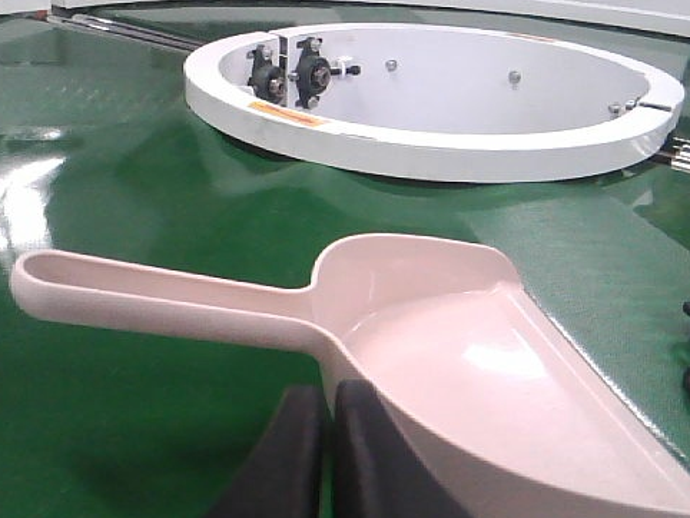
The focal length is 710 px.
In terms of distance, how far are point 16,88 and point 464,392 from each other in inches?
27.19

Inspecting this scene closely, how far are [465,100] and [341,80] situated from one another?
0.704 feet

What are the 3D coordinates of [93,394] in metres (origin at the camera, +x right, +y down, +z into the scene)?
(-0.123, 0.066, 0.347)

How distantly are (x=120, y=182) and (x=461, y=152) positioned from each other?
292 mm

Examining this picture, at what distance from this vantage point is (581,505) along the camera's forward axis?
25.3cm

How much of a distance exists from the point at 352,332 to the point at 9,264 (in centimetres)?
23.0

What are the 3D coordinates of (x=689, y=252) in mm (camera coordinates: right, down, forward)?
(258, -5, 543)

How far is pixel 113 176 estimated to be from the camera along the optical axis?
0.60 m

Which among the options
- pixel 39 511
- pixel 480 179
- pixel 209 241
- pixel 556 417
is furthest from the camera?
pixel 480 179

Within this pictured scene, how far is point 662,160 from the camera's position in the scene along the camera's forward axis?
2.418 ft

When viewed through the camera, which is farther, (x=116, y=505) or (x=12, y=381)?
(x=12, y=381)

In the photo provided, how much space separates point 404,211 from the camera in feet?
1.90

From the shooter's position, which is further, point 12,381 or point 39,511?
point 12,381

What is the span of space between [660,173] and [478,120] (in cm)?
51.7

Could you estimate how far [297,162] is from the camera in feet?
2.17

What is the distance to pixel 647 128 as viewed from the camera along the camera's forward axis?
703 millimetres

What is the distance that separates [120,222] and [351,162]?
0.699 feet

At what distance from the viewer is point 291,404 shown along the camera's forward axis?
0.381ft

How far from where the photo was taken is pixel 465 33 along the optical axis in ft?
3.78

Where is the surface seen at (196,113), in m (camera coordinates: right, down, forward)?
(-0.157, -0.154, 0.747)

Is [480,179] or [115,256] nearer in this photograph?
[115,256]

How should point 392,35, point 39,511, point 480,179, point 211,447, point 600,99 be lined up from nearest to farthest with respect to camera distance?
point 39,511, point 211,447, point 480,179, point 600,99, point 392,35

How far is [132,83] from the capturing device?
0.87m
